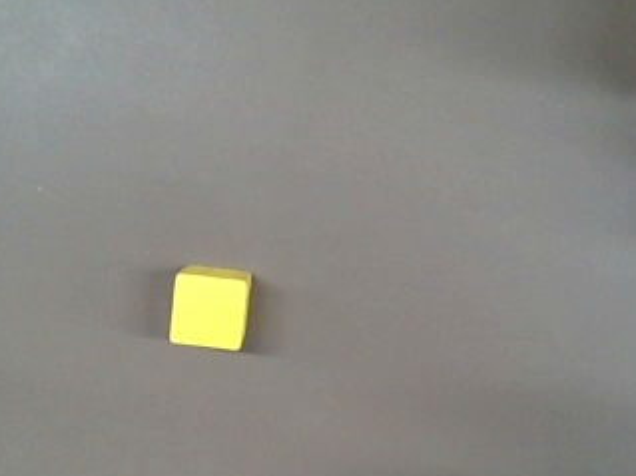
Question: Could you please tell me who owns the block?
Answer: Sorry, the photo can't show that.

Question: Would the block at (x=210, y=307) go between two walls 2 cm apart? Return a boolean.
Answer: False

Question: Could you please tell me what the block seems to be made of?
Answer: It looks like it is made of painted wood, though it could be plastic.

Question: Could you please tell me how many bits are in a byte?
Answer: Eight bits.

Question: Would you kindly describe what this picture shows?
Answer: The picture shows a single yellow block resting on a plain grey surface, seen from above.

